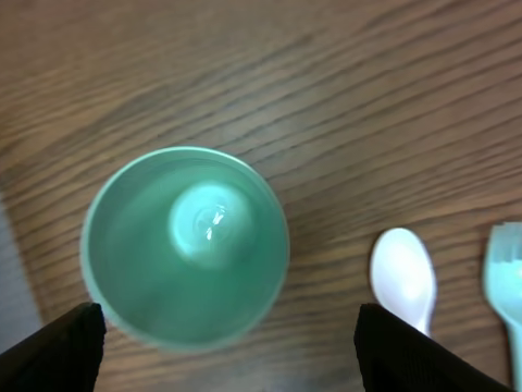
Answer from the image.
Are the gripper and the teal cup aligned to within 2 cm?

No.

Is the gripper lined up with the white spoon to within 5 cm?

No.

Tell me the sideways distance I'd have to cover to line up with the teal fork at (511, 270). [cm]

Right 15.6 cm.

if the hand moves 7.5 cm straight ahead, does it still fall short of the teal cup

Yes.

